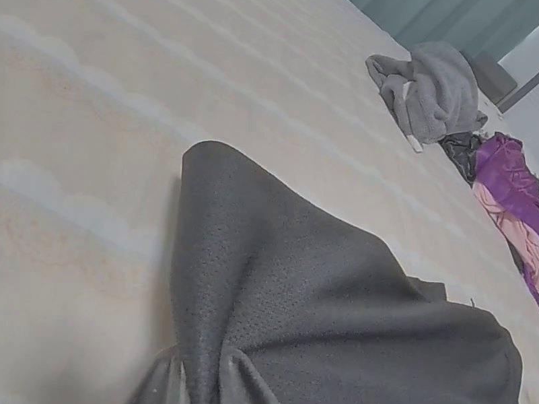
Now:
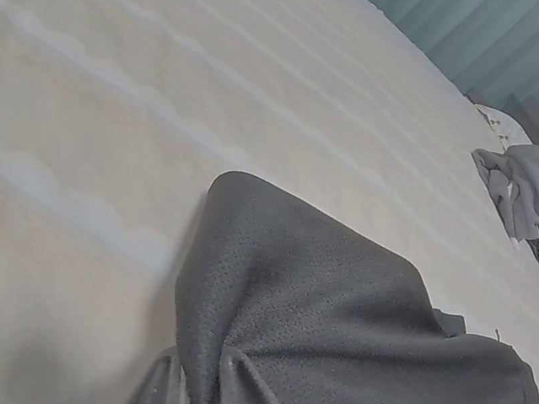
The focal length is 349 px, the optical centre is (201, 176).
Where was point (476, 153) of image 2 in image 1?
[370, 59]
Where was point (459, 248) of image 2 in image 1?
[252, 86]
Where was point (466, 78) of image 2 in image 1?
[411, 35]
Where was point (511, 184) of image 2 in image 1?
[409, 82]
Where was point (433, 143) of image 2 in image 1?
[277, 21]
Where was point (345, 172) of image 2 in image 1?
out of view
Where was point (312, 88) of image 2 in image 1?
out of view
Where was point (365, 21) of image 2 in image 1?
out of view
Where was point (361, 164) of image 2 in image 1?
out of view
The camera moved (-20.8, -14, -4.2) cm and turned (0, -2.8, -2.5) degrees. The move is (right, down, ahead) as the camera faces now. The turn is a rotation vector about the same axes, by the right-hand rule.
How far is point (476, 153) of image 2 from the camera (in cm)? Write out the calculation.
In image 1: (370, 59)
Lens distortion: too large to triangulate
Depth by eye ~ 56.7 cm
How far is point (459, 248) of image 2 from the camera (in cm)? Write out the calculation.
In image 1: (252, 86)
Lens distortion: too large to triangulate
Depth by eye ~ 30.2 cm
